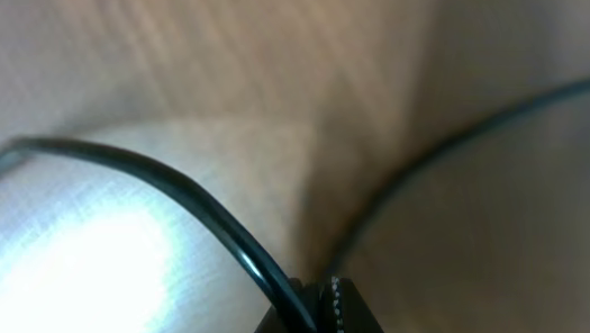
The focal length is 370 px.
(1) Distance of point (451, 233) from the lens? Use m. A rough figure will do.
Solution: 0.13
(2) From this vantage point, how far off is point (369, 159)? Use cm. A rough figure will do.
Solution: 13
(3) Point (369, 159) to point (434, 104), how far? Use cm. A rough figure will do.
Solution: 3
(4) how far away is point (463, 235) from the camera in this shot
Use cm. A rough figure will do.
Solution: 14
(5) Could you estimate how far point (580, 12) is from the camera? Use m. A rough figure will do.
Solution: 0.13
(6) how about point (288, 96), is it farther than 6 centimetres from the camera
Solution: Yep
